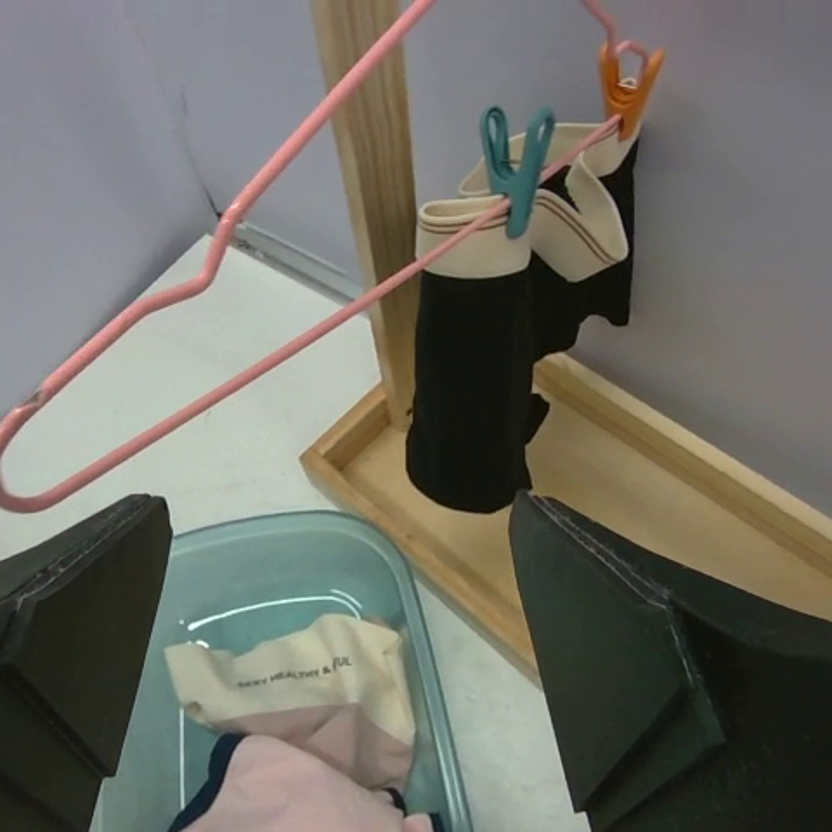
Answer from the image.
What's the camera's distance to the teal clothespin seen at (519, 182)?
30.2 cm

Should you shift left or right to be lined up with the teal clothespin seen at (519, 182)?
right

